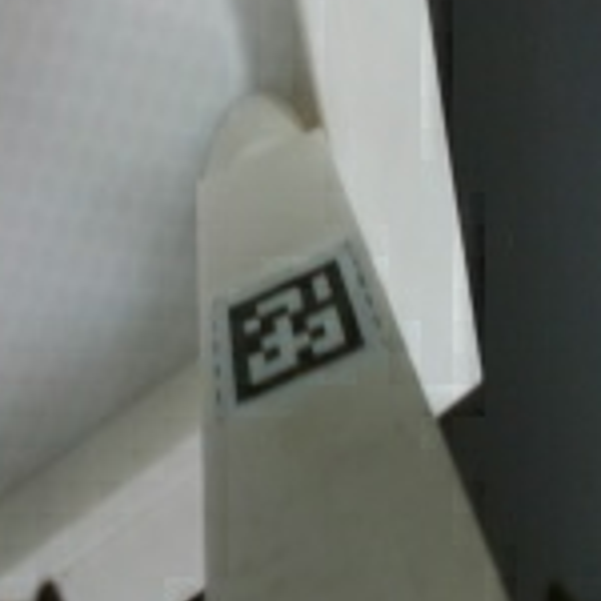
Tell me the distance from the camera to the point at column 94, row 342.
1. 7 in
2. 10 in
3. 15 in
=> 1.
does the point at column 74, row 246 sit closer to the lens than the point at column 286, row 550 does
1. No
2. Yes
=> 1.
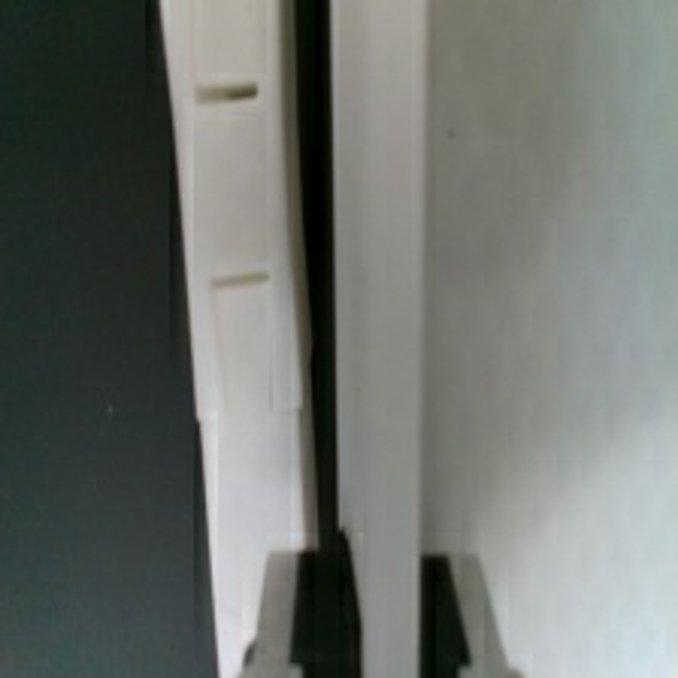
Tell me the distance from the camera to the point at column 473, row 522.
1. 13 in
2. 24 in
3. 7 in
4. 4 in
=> 4.
